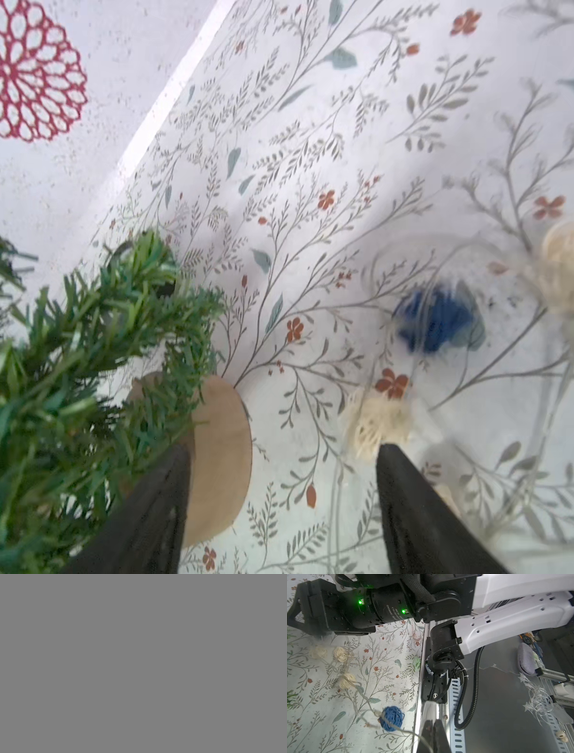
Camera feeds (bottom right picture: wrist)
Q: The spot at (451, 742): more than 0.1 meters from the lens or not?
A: Yes.
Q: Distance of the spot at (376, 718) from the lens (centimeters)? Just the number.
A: 29.8
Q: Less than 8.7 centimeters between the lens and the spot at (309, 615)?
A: No.
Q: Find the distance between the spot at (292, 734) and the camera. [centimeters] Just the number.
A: 25.0
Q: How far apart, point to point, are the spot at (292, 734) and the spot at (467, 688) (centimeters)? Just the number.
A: 38.8
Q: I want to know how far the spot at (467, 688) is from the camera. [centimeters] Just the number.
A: 39.7
